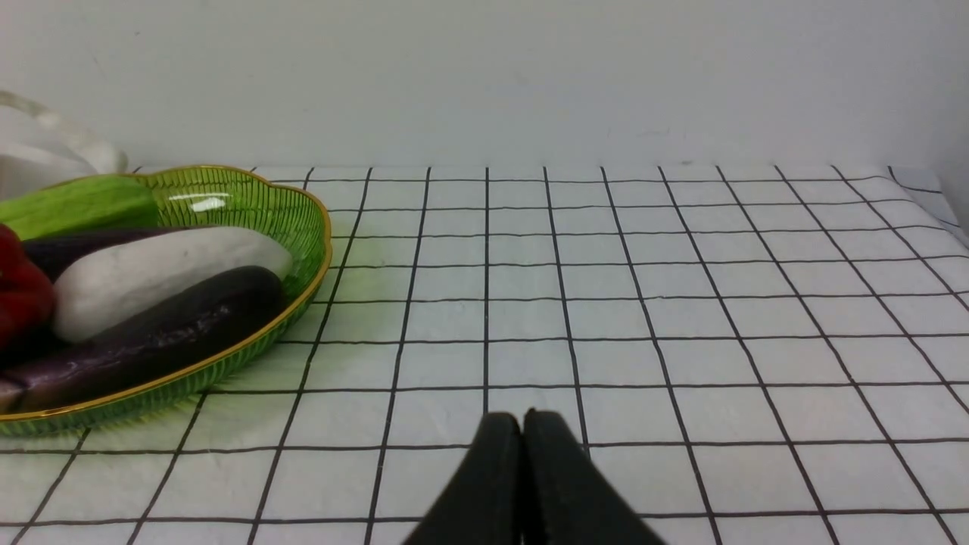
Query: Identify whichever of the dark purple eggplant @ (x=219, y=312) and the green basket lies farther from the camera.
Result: the green basket
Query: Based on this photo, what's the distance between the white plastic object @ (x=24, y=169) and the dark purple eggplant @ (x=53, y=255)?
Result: 12.5 cm
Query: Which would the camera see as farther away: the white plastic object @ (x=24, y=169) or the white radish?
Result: the white plastic object
